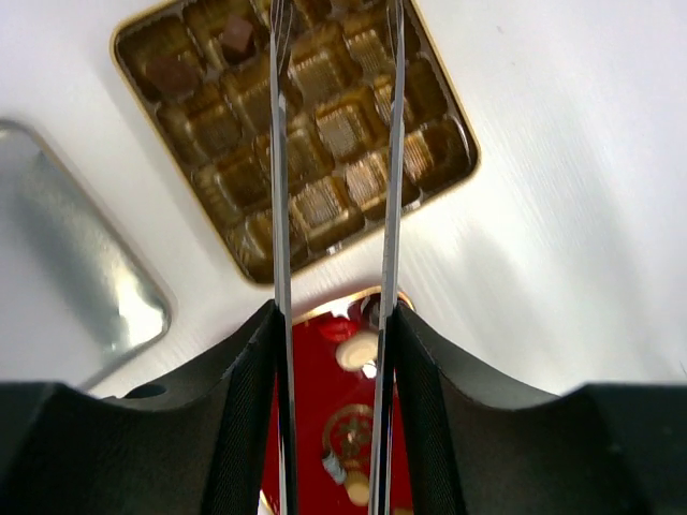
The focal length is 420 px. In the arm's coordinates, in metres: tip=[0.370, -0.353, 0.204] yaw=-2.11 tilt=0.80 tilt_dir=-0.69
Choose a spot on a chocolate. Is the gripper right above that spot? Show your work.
Chocolate: at (237, 40)
Spot straight below the gripper: (307, 269)
Gap right in the picture ≈ -0.043 m
Gap up in the picture ≈ 0.146 m
Picture right, in the arm's axes = (cos(yaw), sin(yaw)) = (cos(-2.11), sin(-2.11)) = (-0.513, -0.858)
Picture up, in the arm's axes = (-sin(yaw), cos(yaw)) = (0.858, -0.513)
Move = gap right × picture right + gap up × picture up = -0.043 × (-0.513, -0.858) + 0.146 × (0.858, -0.513) = (0.147, -0.038) m
New position = tip + move = (0.370, -0.353) + (0.147, -0.038) = (0.517, -0.391) m
Distance to move = √(0.147² + (-0.038)²) = 0.152 m
Lined up (within 0.02 m)? 0.152 ≥ 0.02, so no
